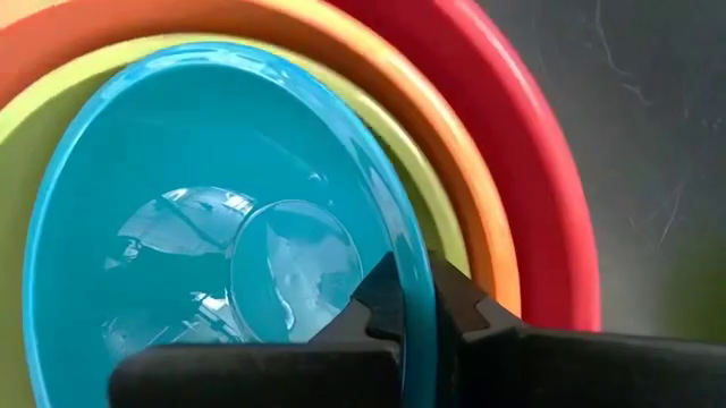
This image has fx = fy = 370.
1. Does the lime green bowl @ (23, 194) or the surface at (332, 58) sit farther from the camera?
lime green bowl @ (23, 194)
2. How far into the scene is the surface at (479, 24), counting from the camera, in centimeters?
10.7
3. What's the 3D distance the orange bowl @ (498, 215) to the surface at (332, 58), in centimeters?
7.7
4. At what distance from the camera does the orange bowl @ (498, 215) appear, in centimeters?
11.7
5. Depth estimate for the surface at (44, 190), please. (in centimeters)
13.9
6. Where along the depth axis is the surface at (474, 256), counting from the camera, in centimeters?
12.1
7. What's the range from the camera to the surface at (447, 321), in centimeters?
6.7
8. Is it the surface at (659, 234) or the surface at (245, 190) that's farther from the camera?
surface at (659, 234)
